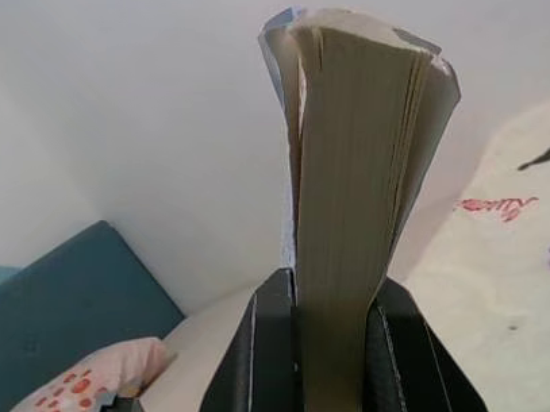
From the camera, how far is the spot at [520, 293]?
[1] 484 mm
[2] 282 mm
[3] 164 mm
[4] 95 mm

[1]

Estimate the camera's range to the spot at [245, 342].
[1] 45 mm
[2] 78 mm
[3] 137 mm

[2]

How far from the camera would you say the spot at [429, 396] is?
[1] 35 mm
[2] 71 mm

[2]

